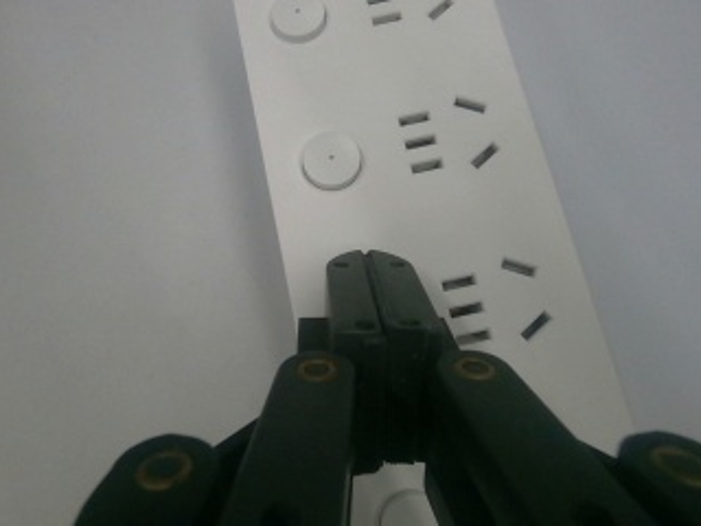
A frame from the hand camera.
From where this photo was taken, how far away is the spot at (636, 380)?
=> 13.9 centimeters.
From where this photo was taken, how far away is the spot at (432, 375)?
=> 7.0 centimeters.
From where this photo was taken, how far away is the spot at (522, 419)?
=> 6.0 centimeters.
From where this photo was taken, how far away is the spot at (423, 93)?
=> 12.0 centimeters.
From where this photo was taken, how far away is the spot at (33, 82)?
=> 15.4 centimeters.
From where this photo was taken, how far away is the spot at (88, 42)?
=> 15.8 centimeters.
